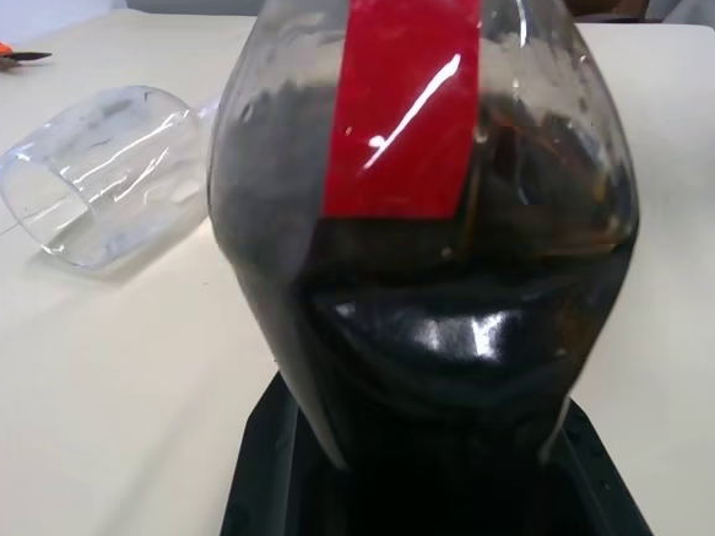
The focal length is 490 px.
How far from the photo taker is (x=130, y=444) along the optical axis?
0.518 feet

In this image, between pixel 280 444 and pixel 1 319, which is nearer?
pixel 280 444

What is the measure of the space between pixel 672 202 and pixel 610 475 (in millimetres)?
235

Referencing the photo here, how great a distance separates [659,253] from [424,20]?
0.644 ft

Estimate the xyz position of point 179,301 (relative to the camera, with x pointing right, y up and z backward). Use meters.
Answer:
(-0.079, -0.015, -0.215)

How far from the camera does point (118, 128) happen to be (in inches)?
8.62

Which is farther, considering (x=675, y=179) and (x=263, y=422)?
(x=675, y=179)

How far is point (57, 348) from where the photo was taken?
194mm

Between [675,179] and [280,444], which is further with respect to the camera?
[675,179]

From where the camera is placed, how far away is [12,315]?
0.21m

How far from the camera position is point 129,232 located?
225mm

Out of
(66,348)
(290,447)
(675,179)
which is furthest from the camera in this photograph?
(675,179)

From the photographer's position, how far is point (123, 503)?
0.14 m

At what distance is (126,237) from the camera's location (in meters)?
0.23

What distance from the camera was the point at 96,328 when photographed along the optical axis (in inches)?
8.00

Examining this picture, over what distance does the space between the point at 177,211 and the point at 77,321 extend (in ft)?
0.23

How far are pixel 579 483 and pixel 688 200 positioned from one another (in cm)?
24.6

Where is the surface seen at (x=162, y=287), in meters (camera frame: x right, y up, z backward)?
(-0.090, -0.009, -0.222)

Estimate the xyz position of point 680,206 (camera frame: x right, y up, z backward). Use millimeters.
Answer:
(166, 32, -247)

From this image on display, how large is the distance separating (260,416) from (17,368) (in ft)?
0.55

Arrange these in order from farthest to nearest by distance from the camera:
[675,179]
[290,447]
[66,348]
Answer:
[675,179] → [66,348] → [290,447]

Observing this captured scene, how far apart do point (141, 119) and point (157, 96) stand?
1.8 cm

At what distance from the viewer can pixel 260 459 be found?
62 mm
